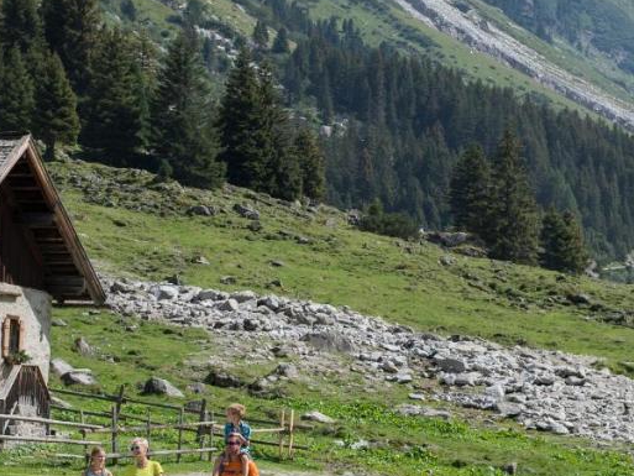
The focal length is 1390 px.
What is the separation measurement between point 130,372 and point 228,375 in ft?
12.3

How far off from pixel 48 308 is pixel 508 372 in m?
26.1

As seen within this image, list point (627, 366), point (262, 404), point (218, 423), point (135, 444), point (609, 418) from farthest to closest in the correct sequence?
point (627, 366)
point (609, 418)
point (262, 404)
point (218, 423)
point (135, 444)

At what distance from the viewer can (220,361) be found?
5362 cm

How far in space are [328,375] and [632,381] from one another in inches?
683

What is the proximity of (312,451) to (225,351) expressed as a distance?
15698 millimetres

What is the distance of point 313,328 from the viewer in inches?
2488

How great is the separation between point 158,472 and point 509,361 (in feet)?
145

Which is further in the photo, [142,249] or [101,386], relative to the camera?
[142,249]

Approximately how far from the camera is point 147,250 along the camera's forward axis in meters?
74.7

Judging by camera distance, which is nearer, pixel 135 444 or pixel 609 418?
pixel 135 444

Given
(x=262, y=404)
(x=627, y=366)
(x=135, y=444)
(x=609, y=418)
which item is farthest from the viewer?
(x=627, y=366)

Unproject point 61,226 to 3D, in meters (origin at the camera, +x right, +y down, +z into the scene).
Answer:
(-7.49, -0.32, 40.62)

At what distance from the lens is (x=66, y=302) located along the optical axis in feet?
141

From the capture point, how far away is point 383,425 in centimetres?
4741

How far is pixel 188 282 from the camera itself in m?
68.8

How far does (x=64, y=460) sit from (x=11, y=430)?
9.23ft

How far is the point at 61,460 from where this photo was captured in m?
33.3

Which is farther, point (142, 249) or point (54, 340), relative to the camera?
point (142, 249)

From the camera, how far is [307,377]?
53.7 meters

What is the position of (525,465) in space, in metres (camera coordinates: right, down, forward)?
(6.43, 7.01, 43.03)

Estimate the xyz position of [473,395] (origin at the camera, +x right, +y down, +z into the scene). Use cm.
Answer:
(635, 635, 5643)

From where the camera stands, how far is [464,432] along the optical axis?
1898 inches
